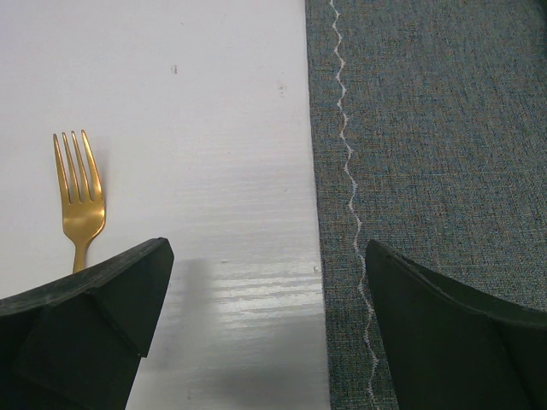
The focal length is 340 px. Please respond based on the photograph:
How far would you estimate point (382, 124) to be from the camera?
21.1cm

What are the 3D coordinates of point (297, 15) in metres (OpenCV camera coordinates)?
(0.015, -0.143, 0.246)

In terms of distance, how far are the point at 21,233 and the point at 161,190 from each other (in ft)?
0.282

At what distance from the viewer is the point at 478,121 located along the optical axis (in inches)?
8.19

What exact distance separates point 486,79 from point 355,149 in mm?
104

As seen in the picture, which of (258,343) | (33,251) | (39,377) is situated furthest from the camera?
(33,251)

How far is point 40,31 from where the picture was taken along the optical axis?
252 millimetres

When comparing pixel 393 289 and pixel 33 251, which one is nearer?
pixel 393 289

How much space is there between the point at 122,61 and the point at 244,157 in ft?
0.396

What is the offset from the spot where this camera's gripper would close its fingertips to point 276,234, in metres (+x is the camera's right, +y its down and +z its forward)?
(0.004, -0.001, 0.042)

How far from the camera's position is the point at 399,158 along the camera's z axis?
7.97 inches

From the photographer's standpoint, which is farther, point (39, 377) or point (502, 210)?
point (502, 210)

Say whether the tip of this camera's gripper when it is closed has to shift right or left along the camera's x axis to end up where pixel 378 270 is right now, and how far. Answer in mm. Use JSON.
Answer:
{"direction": "right", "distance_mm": 45}

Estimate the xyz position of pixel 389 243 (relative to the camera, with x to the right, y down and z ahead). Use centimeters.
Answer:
(6.2, 2.0, 18.6)

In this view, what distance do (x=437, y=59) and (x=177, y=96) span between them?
0.178 meters

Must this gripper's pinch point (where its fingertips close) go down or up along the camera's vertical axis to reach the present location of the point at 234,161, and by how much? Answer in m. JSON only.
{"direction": "up", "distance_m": 0.045}

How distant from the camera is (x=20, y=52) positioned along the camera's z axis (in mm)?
245

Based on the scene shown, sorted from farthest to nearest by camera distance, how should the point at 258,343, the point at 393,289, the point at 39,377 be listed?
the point at 258,343 > the point at 393,289 > the point at 39,377

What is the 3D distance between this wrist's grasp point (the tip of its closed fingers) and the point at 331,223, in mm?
56

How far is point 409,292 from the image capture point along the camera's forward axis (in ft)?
0.330

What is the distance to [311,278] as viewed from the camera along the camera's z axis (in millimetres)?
182

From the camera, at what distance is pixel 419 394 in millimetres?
94

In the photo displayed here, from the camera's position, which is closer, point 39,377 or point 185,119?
point 39,377

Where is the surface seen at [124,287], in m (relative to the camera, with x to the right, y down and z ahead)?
(-0.050, 0.026, 0.108)

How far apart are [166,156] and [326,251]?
11.5 cm

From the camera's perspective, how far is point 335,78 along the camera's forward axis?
22.4cm

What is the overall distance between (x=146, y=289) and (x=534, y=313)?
0.387 ft
